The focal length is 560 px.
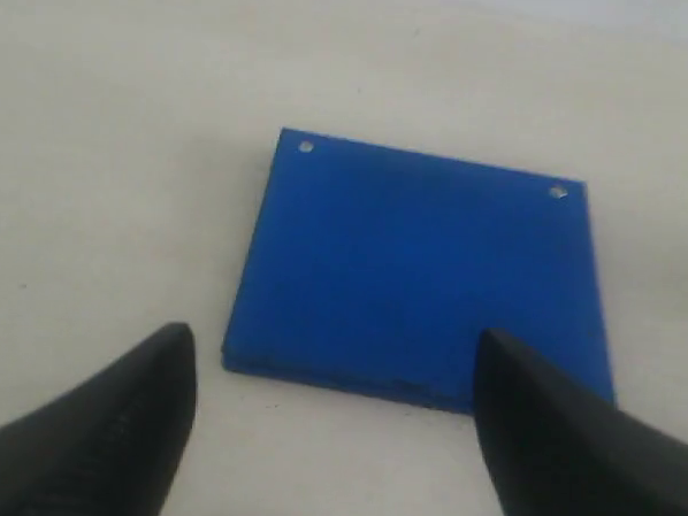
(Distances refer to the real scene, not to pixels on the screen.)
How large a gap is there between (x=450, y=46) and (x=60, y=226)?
0.314 m

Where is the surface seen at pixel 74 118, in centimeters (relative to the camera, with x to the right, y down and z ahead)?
(-17.3, -8.9, 36.4)

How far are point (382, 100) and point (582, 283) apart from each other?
19.0cm

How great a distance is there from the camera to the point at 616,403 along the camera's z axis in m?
0.289

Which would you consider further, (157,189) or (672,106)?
(672,106)

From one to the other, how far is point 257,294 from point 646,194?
0.265m

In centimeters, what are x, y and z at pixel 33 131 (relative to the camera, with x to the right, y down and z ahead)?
(-19.3, -7.9, 35.4)

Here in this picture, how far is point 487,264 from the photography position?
1.001 feet

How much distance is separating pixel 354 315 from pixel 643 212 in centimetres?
21.2

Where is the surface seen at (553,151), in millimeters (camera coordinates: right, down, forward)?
(145, -74, 390)

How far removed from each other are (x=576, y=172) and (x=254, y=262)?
0.228 m

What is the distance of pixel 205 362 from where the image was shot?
282mm

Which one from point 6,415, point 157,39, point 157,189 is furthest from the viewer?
point 157,39

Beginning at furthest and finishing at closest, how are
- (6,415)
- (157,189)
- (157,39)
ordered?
(157,39), (157,189), (6,415)

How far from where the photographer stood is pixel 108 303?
0.968 feet

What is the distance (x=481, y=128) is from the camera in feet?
1.302

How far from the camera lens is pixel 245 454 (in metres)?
0.259

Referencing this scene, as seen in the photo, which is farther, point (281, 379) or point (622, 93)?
point (622, 93)

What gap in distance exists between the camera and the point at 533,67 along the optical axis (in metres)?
0.442

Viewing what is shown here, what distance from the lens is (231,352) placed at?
0.885 feet

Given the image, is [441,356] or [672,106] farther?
[672,106]

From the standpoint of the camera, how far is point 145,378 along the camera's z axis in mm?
91

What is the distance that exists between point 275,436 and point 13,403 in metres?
0.120
